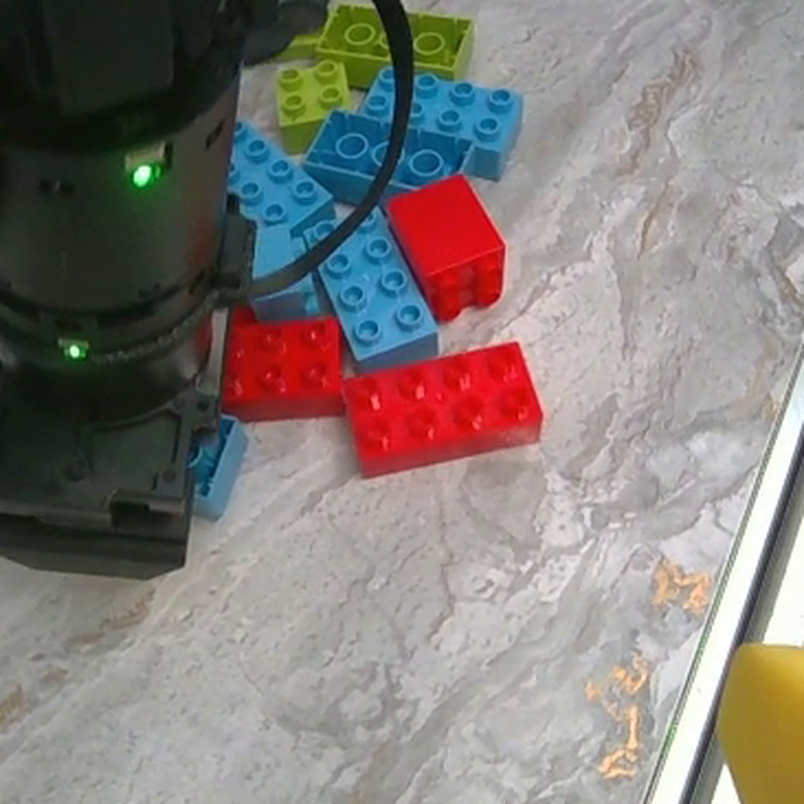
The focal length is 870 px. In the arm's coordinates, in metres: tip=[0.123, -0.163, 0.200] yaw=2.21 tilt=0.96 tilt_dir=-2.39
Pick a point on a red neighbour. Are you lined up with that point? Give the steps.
Red neighbour: at (453, 247)
Spot straight below the gripper: (421, 792)
Gap right in the picture ≈ 0.026 m
Gap up in the picture ≈ 0.175 m
Picture right, in the arm's axes = (cos(yaw), sin(yaw)) = (cos(2.21), sin(2.21)) = (-0.597, 0.803)
Picture up, in the arm's axes = (-sin(yaw), cos(yaw)) = (-0.803, -0.597)
Move = gap right × picture right + gap up × picture up = 0.026 × (-0.597, 0.803) + 0.175 × (-0.803, -0.597) = (-0.156, -0.084) m
Goal = tip + move = (0.123, -0.163) + (-0.156, -0.084) = (-0.033, -0.247) m
Length of the move = √((-0.156)² + (-0.084)²) = 0.177 m
Lined up (within 0.02 m)? 0.177 ≥ 0.02, so no
